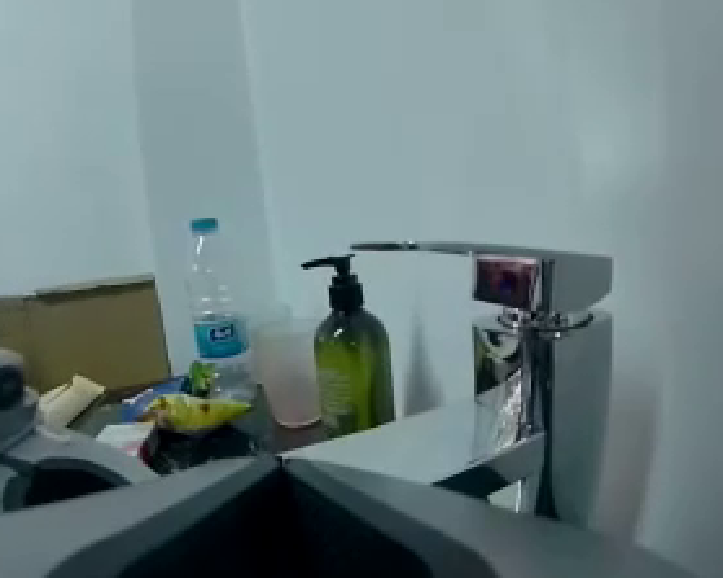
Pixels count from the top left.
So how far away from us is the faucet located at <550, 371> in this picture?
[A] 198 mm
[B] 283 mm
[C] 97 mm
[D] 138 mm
[D]
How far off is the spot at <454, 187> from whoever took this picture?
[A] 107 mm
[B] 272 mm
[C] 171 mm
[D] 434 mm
[B]
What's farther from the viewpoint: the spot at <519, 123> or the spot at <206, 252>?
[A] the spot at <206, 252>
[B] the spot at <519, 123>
[A]
